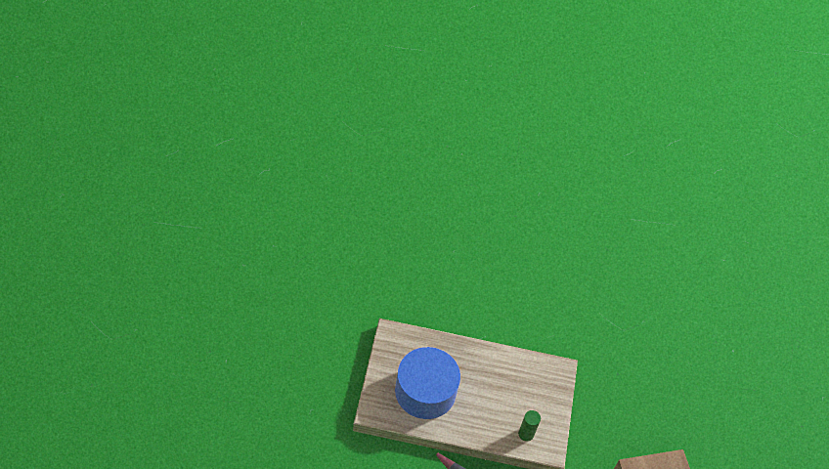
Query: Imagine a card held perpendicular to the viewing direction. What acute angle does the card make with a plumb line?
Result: 55 degrees
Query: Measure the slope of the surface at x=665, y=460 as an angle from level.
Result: 0 degrees
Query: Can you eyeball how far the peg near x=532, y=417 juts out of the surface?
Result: 2 centimetres
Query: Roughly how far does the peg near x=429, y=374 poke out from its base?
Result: 2 centimetres
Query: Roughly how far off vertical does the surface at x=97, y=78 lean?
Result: 90 degrees
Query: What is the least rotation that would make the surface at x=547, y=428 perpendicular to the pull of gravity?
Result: 0 degrees
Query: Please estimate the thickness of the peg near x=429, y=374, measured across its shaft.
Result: 3 centimetres
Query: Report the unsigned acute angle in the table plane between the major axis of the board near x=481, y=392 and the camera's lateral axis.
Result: 11 degrees
